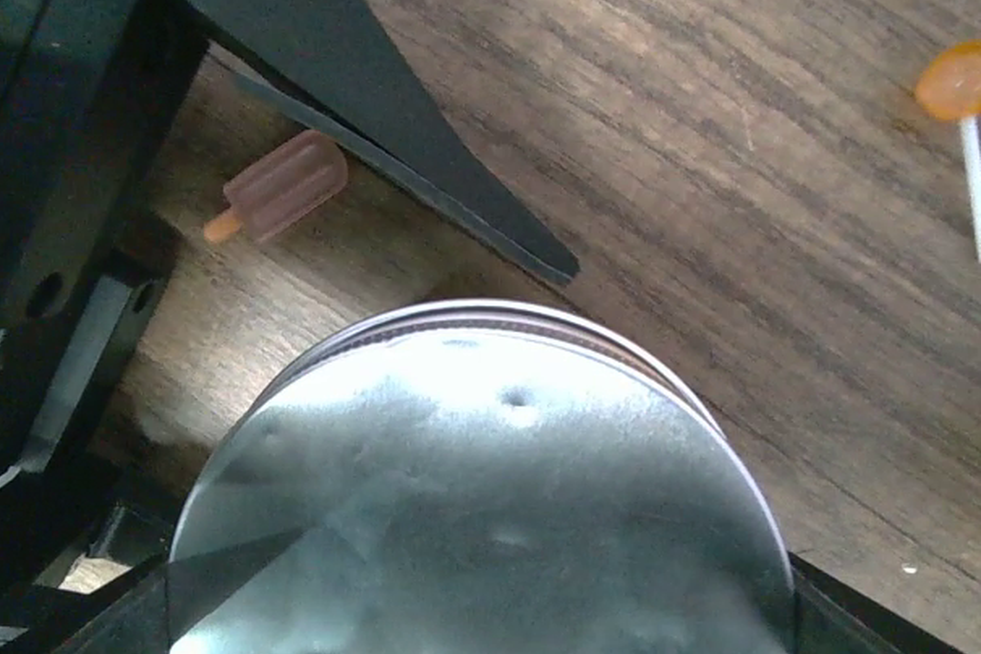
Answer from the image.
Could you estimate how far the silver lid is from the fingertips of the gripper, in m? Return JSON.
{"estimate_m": 0.022}
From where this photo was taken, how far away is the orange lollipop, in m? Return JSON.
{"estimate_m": 0.120}
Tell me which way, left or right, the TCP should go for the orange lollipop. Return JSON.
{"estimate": "right"}
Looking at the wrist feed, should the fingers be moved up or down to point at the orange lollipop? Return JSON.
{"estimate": "up"}
